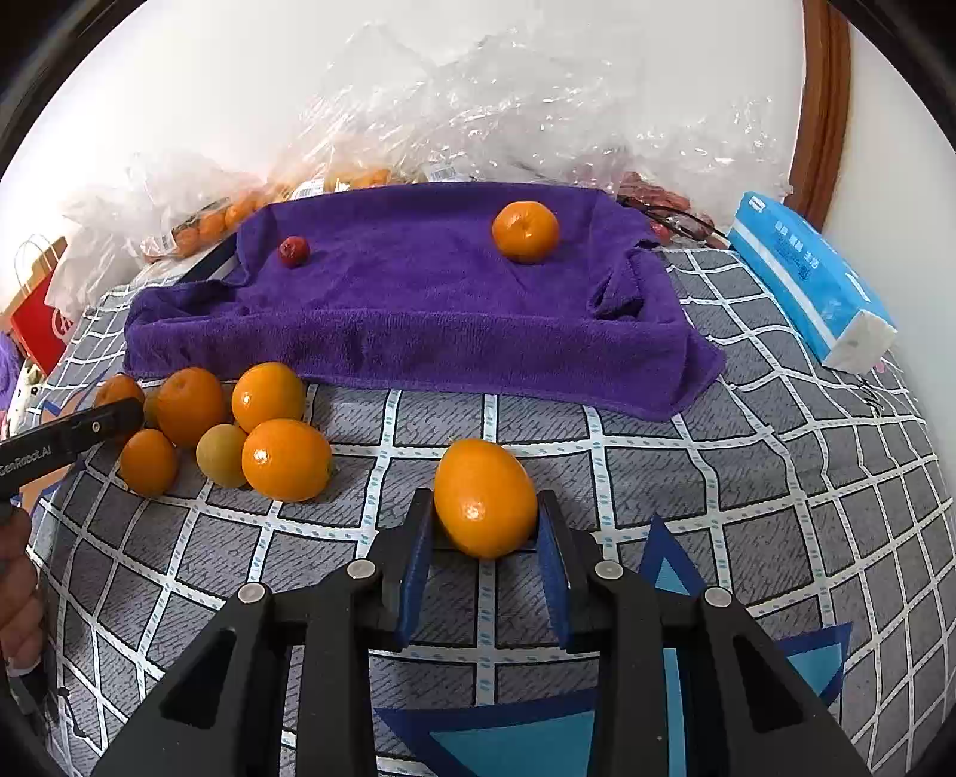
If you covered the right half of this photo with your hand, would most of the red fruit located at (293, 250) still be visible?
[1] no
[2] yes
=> [2]
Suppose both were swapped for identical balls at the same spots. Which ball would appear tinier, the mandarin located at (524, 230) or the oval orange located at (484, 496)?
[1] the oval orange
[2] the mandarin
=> [2]
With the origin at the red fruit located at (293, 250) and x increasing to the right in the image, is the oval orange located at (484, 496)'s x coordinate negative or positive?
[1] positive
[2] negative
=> [1]
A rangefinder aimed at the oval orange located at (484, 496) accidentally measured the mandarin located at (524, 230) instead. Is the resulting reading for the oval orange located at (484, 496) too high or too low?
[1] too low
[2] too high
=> [2]
